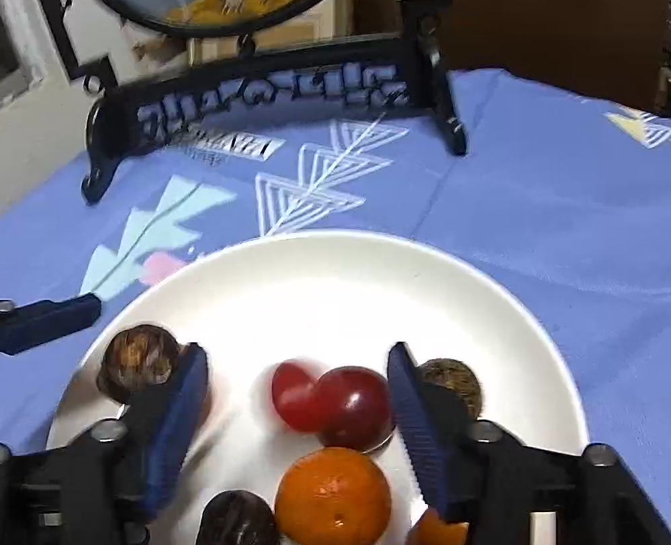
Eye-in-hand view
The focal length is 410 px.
Checking point column 170, row 428 against point column 299, row 482, the farther from the camera turns out to be point column 299, row 482.
Point column 573, row 303 sits 9.1 inches from the camera.
The depth of point column 60, row 162 is 43.0 inches.
A straight line from point column 17, row 114 to point column 299, row 482 would be 52.3 inches long.
The straight-line distance between point column 60, row 162 and point column 170, row 428 is 54.0 inches.
Looking through the camera, point column 17, row 114 is about 35.6 inches away.
Seen from the camera, point column 444, row 262 lies at a depth of 8.7 inches.
Along the camera's viewing axis, point column 251, row 335 is 9.2 inches out.
